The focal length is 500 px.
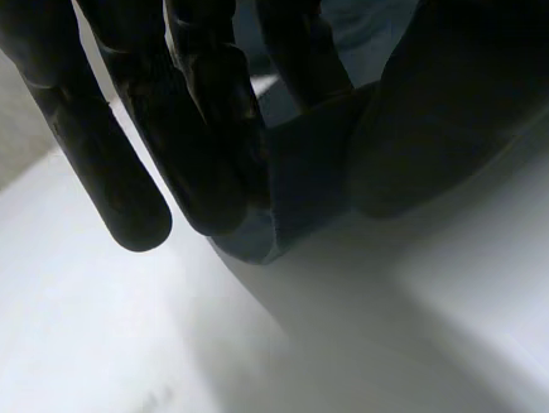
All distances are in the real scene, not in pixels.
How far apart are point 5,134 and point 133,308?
0.50 m

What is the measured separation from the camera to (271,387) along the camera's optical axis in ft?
0.64

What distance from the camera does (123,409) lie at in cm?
22.6

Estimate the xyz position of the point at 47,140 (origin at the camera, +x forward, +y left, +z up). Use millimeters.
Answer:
(700, 320, 92)

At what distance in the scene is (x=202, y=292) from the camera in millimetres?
267

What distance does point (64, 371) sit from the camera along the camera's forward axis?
274mm

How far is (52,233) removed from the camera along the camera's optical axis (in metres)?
0.46

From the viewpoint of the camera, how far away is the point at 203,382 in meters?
0.21

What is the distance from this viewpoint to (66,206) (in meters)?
0.49

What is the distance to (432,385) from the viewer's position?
163 mm

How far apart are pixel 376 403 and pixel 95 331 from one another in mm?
188

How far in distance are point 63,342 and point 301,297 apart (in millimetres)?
164

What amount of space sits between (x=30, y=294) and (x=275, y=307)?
241 mm

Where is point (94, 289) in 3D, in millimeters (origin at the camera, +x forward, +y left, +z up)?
(331, 122, -57)

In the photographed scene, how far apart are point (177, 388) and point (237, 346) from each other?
0.03 meters

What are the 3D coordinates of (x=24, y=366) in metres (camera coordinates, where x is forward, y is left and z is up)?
(0.300, 0.156, -0.100)

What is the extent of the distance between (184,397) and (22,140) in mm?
593

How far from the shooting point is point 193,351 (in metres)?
0.23
